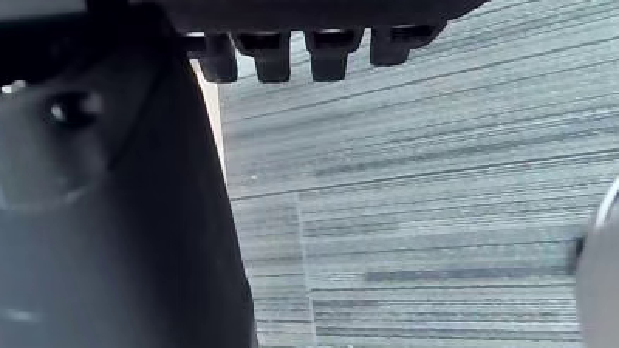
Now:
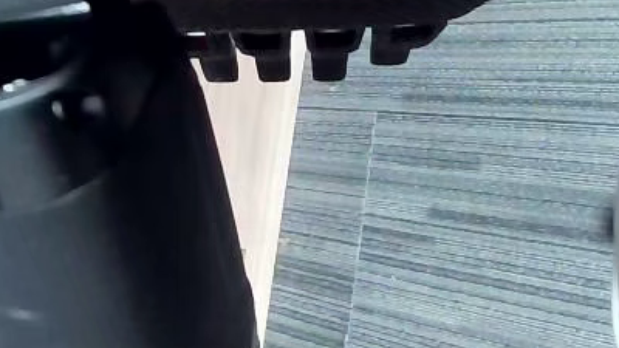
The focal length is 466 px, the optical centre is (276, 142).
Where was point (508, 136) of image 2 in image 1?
[414, 193]
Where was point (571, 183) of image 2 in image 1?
[479, 226]
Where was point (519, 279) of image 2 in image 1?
[459, 326]
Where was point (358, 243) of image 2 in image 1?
[311, 320]
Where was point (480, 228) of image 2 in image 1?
[413, 283]
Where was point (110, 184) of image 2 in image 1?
on the gripper
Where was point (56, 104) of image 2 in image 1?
on the gripper
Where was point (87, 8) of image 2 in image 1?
on the gripper
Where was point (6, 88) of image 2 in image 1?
on the gripper
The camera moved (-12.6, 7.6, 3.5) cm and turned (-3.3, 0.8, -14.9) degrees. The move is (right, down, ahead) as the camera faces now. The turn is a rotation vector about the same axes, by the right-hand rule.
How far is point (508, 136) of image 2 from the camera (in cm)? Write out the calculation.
Match in image 1: (414, 193)
Lens distortion: small
With the camera's turn undone = (414, 193) rotated by (3.3, -0.8, 14.9) degrees = (392, 199)
Shift in x = 392 - 508 = -116 px
Pixels from centre = 392 - 276 = 116 px
Depth = (focal length * move right - pixels from centre * move ahead) / shift = (466 * (-12.6) - 116 * 3.5) / (-116) = (-5871.6 - 406) / (-116) = -6277.6 / (-116) = 54.1 cm
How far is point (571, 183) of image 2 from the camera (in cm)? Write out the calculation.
Match in image 1: (479, 226)
Lens distortion: small
With the camera's turn undone = (479, 226) rotated by (3.3, -0.8, 14.9) degrees = (445, 246)
Shift in x = 445 - 571 = -126 px
Pixels from centre = 445 - 276 = 169 px
Depth = (focal length * move right - pixels from centre * move ahead) / shift = (466 * (-12.6) - 169 * 3.5) / (-126) = (-5871.6 - 591.5) / (-126) = -6463.1 / (-126) = 51.3 cm
